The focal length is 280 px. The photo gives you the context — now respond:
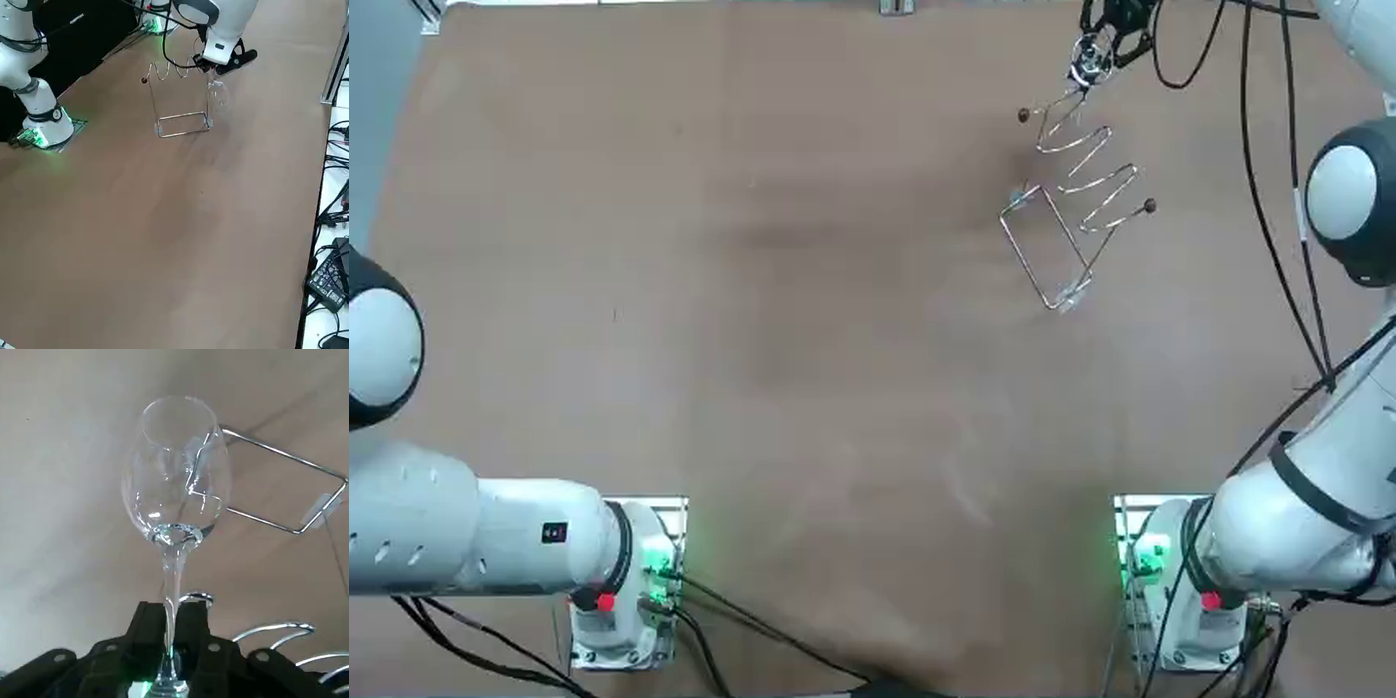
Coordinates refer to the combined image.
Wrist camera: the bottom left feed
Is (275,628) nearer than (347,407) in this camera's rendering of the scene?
No

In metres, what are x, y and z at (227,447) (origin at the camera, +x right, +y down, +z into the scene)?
(0.069, -0.099, 0.364)

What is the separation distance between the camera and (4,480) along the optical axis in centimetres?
47.8

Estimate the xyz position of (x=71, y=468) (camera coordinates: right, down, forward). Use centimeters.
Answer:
(-15.7, -8.3, 43.7)

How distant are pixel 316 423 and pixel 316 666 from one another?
730 millimetres

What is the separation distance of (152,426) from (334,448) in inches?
8.87

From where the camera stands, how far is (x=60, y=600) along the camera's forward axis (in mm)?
741

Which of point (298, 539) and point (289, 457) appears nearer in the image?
point (289, 457)

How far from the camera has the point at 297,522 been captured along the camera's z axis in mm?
427

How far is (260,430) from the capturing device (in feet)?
1.117

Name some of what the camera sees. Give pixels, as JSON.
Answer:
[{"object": "goblet", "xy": [175, 487]}]

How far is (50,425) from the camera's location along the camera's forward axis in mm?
390

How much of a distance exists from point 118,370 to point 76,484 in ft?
0.646

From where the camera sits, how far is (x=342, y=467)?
0.351 meters

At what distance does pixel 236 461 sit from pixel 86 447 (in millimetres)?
212

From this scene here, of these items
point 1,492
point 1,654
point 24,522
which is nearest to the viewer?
point 1,492

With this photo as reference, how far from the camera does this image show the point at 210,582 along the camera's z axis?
57.3 centimetres

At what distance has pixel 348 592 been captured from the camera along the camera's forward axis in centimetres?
51.9
